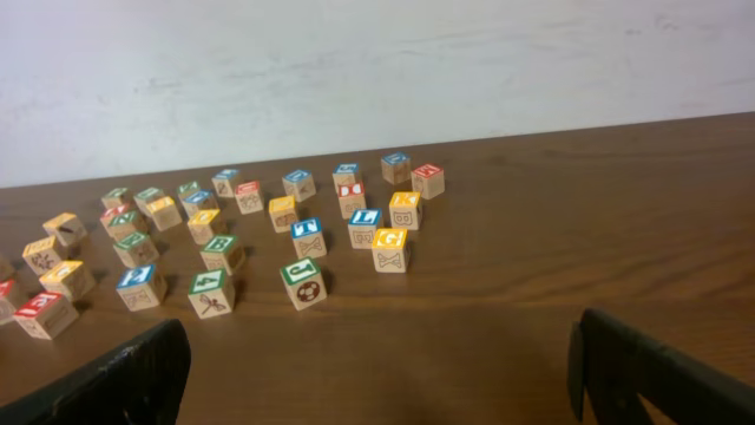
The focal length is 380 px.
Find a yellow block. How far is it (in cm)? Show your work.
Position in the image: (389, 240)
Opposite edges: (374, 239), (406, 239)
Size in pixels = 406 - 374 = 32 px
Physical size ≈ 3.0 cm
Distance = focal length × physical size / size in pixels = 380 × 3.0 / 32 = 35.6 cm
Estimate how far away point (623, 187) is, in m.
0.427
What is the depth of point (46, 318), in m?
0.342
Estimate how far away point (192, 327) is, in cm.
33.8
